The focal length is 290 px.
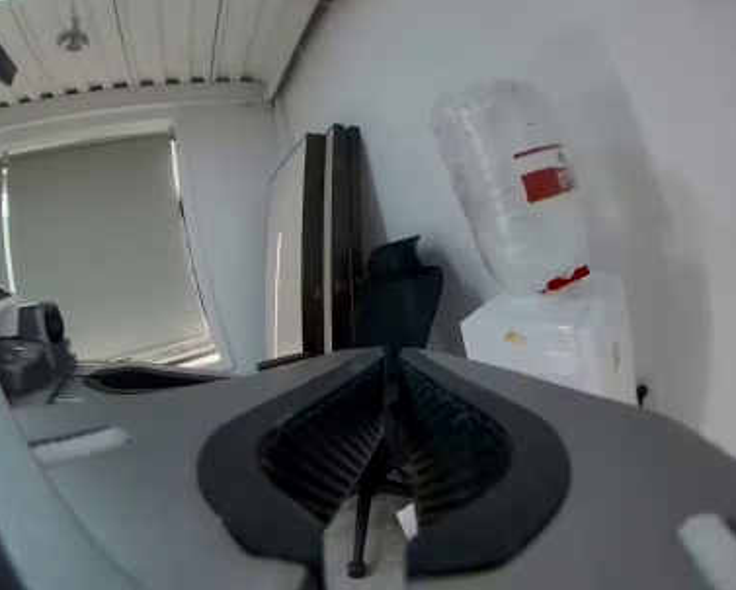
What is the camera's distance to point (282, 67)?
1.980 m

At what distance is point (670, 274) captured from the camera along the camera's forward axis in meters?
0.553

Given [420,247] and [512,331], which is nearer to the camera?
[512,331]

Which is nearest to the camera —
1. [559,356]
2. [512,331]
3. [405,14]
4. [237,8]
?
[559,356]

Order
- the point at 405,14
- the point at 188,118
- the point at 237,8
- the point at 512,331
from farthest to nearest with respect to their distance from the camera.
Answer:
the point at 188,118 → the point at 237,8 → the point at 405,14 → the point at 512,331

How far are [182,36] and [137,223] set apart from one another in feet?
5.180

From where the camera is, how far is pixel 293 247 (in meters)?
1.587

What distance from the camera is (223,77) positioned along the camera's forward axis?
2120 mm

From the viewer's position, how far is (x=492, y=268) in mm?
604

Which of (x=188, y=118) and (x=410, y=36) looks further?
(x=188, y=118)

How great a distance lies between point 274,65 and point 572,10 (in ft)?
7.974

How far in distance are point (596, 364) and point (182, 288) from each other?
282.2cm

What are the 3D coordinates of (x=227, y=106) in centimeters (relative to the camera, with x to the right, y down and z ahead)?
(-138.1, -167.3, 227.7)

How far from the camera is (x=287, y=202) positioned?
5.643ft

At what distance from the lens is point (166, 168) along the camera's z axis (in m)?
2.269

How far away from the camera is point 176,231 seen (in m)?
2.362

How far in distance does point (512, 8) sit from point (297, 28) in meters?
1.687

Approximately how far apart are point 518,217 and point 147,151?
3052mm

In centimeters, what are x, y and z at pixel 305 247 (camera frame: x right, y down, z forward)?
(-31.7, -23.2, 147.4)

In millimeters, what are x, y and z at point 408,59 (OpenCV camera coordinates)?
(168, -1036, 1032)

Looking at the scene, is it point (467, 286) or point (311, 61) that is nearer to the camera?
point (467, 286)

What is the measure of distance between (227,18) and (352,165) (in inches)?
60.73

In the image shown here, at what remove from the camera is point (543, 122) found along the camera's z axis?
43.4 centimetres
